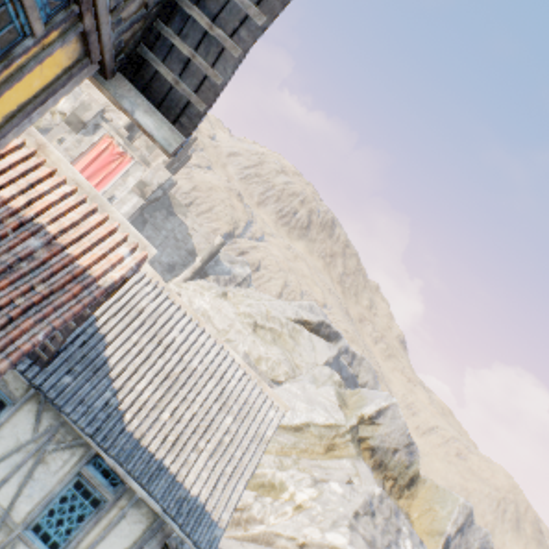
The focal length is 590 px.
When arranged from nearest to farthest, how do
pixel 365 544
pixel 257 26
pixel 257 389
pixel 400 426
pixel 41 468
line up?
pixel 257 26
pixel 41 468
pixel 257 389
pixel 365 544
pixel 400 426

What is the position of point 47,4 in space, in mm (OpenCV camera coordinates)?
(-1724, -2038, 4112)

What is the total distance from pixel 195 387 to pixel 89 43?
8.94m

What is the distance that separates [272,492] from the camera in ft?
85.9

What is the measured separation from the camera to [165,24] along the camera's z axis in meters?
5.81

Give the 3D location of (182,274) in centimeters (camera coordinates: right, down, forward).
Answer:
(-763, -22, 4726)

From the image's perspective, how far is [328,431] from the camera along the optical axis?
113ft

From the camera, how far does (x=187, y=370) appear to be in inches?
508

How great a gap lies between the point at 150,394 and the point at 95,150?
3579 centimetres

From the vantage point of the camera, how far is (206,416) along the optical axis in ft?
41.5

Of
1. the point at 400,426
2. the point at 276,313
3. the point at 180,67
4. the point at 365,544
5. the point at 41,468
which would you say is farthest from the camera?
the point at 276,313

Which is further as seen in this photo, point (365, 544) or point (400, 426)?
point (400, 426)

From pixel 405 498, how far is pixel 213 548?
27107 millimetres

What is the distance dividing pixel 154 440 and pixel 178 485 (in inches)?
35.7

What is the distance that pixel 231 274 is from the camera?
1957 inches

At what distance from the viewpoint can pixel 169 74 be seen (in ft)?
19.8

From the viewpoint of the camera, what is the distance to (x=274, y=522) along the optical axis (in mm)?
24126

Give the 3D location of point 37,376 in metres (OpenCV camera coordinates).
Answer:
(-4.35, 1.79, 10.72)

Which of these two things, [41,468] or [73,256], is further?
[41,468]

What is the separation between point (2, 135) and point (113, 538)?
27.8ft

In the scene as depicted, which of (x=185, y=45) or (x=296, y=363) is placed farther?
(x=296, y=363)

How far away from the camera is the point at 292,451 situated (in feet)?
110

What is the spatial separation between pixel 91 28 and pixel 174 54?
1.22 m
